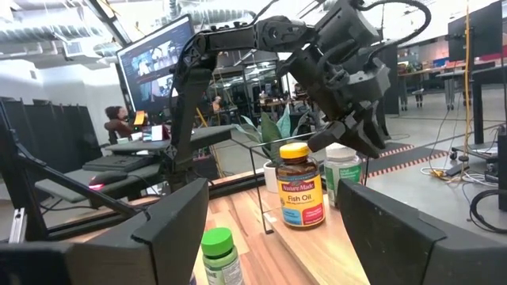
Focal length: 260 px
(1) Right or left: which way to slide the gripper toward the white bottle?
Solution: Right
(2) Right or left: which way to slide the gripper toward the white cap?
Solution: Right
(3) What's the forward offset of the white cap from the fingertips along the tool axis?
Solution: 31.9 cm
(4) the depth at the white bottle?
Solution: 44.0 cm
